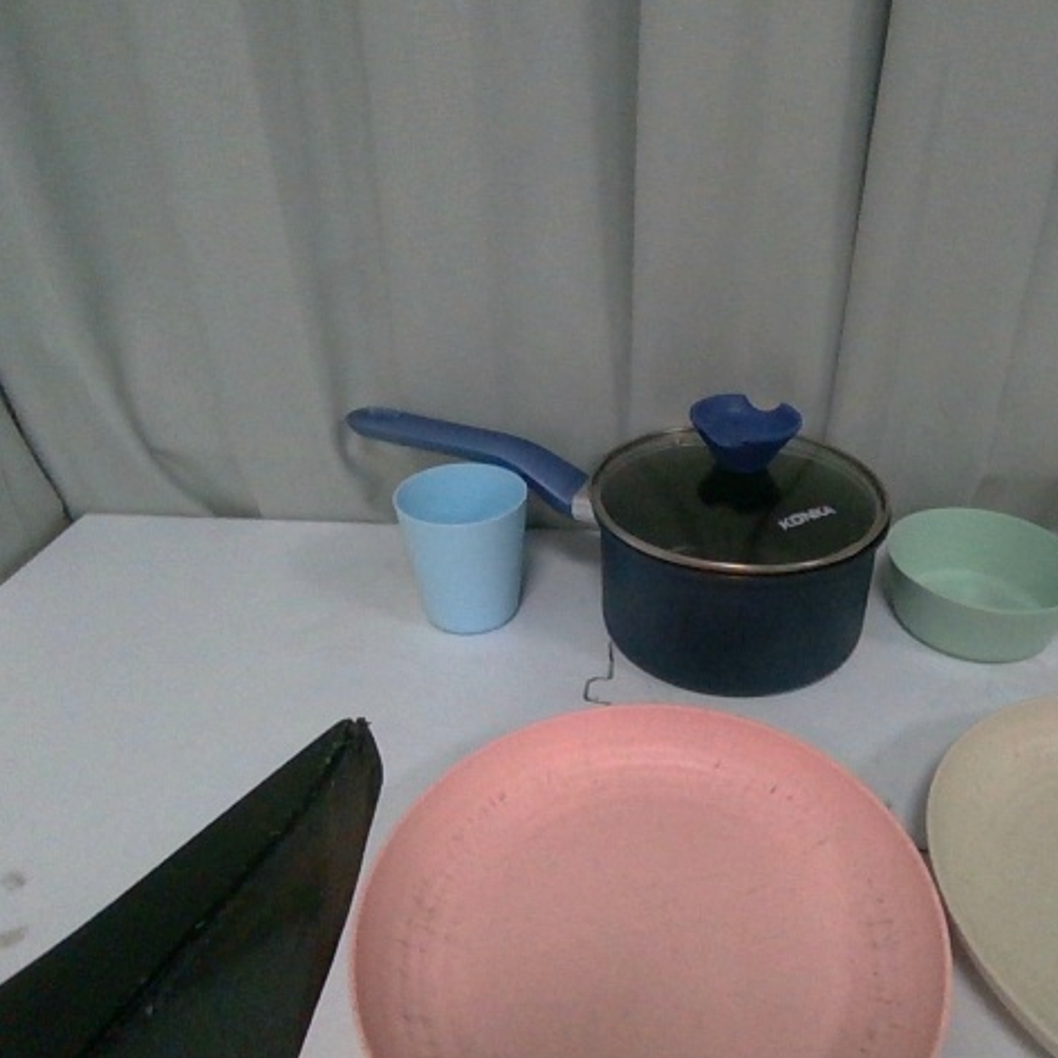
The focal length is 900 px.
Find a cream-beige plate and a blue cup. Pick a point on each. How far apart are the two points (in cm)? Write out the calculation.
Cream-beige plate: at (1018, 839), depth ≈ 40.6 cm
Blue cup: at (471, 527), depth ≈ 49.1 cm
Difference across the image ≈ 30.1 cm
Depth difference = 49.1 − 40.6 = 8.5 cm
Total distance = √(difference across the image² + depth difference²) = √(30.1² + 8.5²) = 31.3 cm
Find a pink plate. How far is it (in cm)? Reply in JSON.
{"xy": [630, 884], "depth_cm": 38.6}
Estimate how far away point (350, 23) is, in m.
0.458
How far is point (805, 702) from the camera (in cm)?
49.9
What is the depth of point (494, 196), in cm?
49.6
